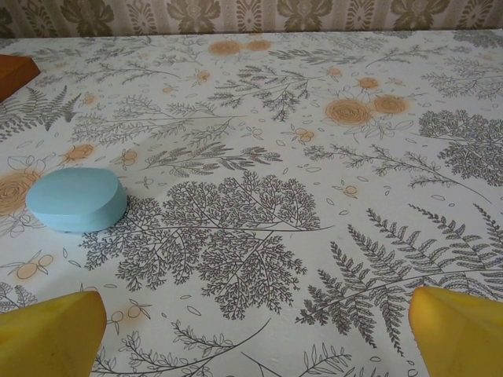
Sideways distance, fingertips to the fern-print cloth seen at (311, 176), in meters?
Right by 0.04 meters
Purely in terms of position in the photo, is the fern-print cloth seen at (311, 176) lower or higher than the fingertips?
Higher
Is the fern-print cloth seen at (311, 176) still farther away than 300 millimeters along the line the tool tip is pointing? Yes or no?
No
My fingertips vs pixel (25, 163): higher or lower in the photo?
Lower
